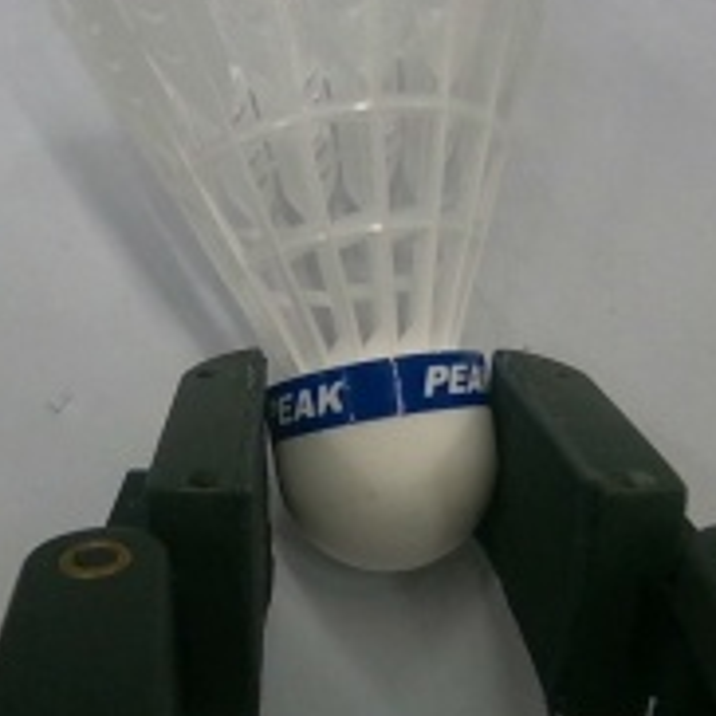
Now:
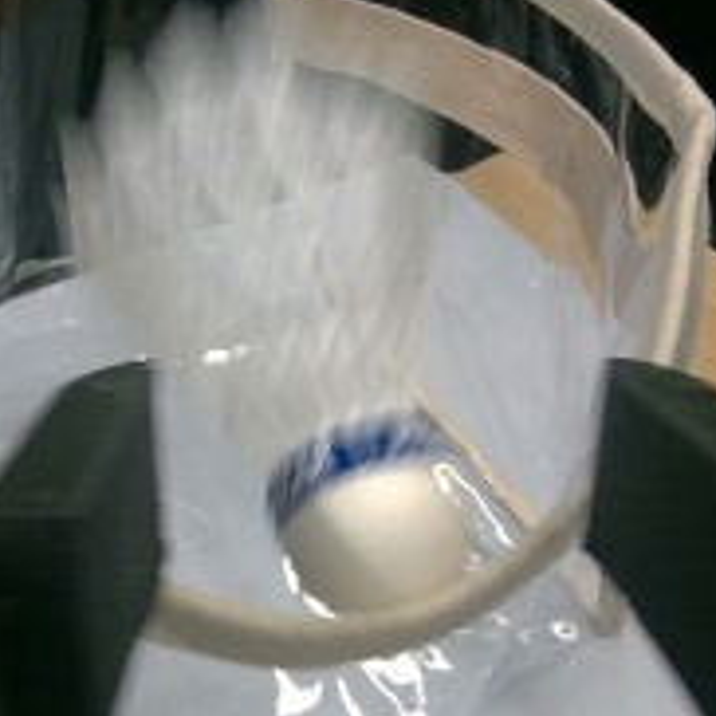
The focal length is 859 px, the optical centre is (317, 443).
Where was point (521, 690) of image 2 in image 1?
out of view
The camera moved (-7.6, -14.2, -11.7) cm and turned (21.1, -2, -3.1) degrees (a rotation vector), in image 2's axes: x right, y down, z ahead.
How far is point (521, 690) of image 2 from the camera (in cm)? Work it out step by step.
In image 1: out of view, so can't triangulate
Depth by eye ~ 30.7 cm
